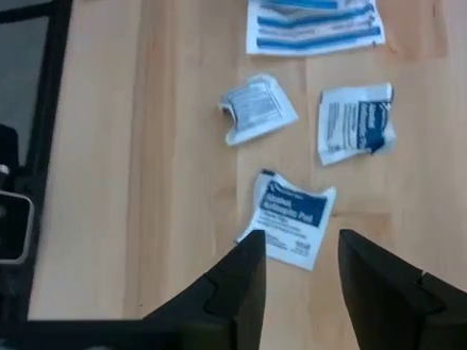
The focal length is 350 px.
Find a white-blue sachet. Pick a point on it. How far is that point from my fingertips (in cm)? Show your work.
Where the fingertips would meet: pixel (311, 248), depth ≈ 10.9 cm
White-blue sachet: pixel (286, 217), depth ≈ 20.3 cm
Ahead = object depth - fingertip depth = 20.3 - 10.9 = 9.4 cm
Right of the fingertips ≈ -0.5 cm
Down from the fingertips ≈ -0.2 cm
Total distance = √(ahead² + right² + down²) = √(9.4² + (-0.5)² + (-0.2)²) = 9.4 cm
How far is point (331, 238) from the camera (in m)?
0.195
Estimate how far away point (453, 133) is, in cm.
19.6
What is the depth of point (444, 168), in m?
0.192
